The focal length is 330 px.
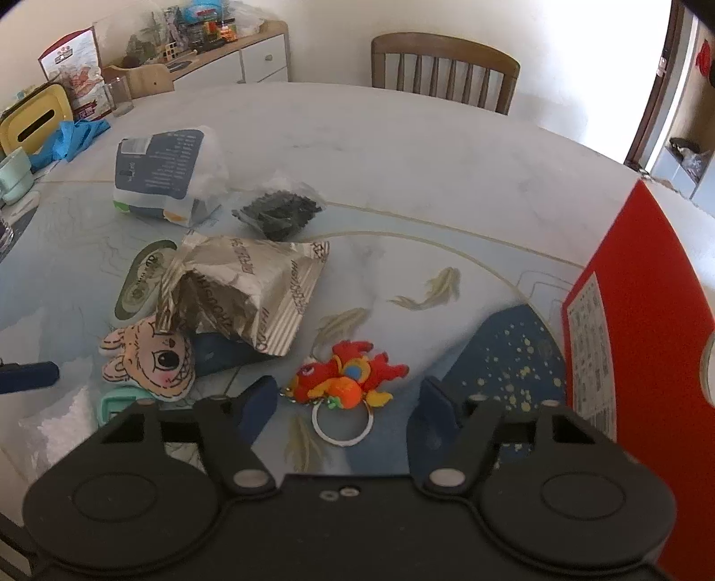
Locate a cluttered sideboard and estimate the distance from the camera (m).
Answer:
(214, 48), 0.675 m

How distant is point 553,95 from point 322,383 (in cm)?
118.1

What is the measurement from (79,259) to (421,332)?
0.967ft

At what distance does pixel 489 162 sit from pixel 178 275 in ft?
0.985

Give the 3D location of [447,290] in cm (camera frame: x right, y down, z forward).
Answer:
(6.2, -0.9, 20.2)

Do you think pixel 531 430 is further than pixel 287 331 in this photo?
No

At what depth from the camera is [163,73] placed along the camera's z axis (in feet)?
1.620

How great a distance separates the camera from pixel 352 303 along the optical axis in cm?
19.7

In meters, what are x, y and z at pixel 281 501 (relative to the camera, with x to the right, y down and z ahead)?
(-0.012, 0.034, 0.050)

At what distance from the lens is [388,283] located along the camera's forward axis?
206mm

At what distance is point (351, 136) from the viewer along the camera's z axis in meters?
0.322

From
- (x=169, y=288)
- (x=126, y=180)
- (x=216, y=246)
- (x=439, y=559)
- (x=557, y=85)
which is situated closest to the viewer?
(x=439, y=559)

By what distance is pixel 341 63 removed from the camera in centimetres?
92.3

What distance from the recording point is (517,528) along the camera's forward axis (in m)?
0.039

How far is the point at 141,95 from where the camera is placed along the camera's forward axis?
52.9cm

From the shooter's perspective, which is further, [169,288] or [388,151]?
[388,151]

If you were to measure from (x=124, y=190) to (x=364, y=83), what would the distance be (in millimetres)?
1019

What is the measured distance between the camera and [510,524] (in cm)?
4.0
